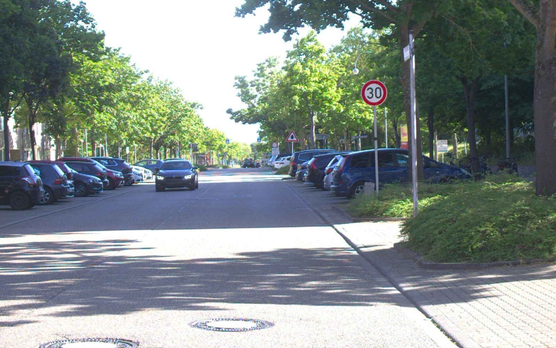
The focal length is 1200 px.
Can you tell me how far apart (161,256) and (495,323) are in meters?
8.81

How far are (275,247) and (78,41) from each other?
160 ft

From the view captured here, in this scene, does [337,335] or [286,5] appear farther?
[286,5]

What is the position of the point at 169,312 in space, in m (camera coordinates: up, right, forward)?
(-1.36, -1.07, 11.86)

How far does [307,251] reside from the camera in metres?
19.7

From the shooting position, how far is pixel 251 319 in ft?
37.4

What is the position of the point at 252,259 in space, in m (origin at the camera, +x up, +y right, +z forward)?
(-1.29, -0.39, 18.24)

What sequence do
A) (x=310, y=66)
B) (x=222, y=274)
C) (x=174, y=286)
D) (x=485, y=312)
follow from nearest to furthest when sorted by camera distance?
(x=485, y=312), (x=174, y=286), (x=222, y=274), (x=310, y=66)

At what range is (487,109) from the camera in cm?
5637

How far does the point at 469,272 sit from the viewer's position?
14734 millimetres

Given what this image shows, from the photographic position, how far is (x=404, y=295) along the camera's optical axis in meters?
13.6

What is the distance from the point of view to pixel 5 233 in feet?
83.6

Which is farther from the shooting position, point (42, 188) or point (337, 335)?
point (42, 188)

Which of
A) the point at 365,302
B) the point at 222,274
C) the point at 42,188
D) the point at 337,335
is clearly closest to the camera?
the point at 337,335

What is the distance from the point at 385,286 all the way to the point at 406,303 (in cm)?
160

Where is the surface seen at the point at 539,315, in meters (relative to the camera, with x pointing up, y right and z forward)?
(-1.30, 2.41, 11.12)

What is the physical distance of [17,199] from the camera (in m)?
36.8

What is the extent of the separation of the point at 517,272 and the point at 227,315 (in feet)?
14.9

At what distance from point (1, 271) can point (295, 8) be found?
15893mm

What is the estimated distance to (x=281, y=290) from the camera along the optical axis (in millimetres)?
13982

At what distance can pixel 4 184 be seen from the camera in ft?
120

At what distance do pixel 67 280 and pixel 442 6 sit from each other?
52.8ft

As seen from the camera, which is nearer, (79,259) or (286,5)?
(79,259)
